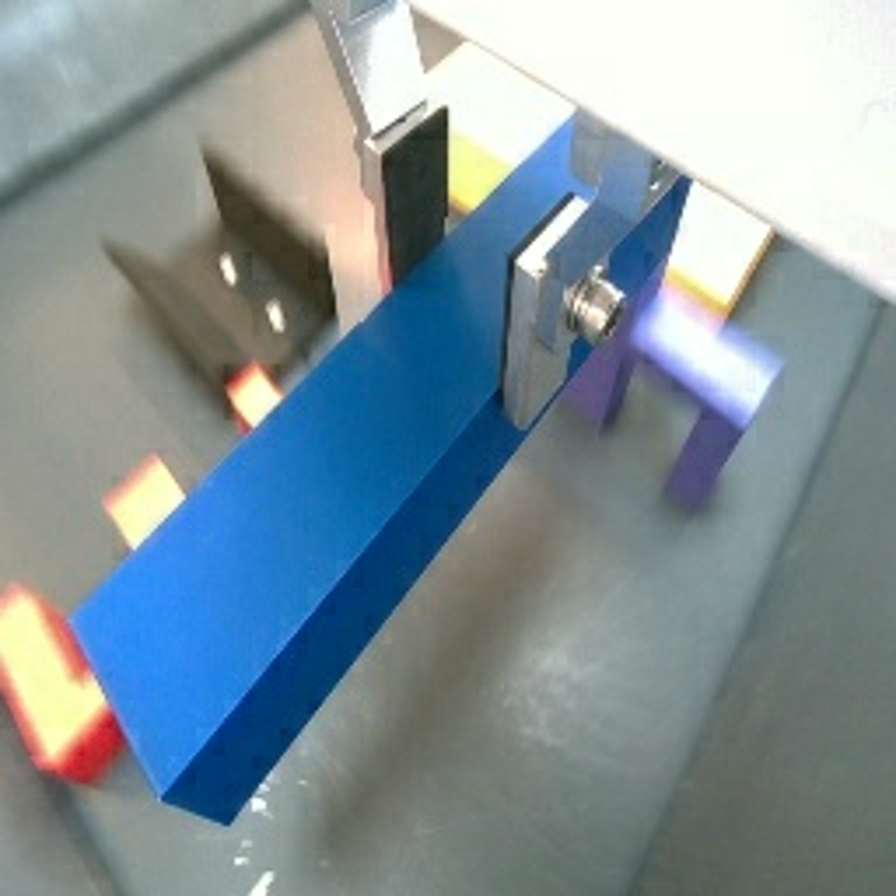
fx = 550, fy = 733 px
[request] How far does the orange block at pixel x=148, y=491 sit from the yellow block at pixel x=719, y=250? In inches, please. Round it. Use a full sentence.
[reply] The real-world distance between the yellow block at pixel x=719, y=250 and the orange block at pixel x=148, y=491 is approximately 13 inches.
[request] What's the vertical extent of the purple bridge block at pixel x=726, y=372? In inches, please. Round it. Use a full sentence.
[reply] In this pose, the height of the purple bridge block at pixel x=726, y=372 is 3 inches.
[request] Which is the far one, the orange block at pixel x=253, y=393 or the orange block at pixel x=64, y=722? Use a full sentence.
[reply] Ranking the orange block at pixel x=253, y=393 and the orange block at pixel x=64, y=722 by depth, the farther comes out as the orange block at pixel x=253, y=393.
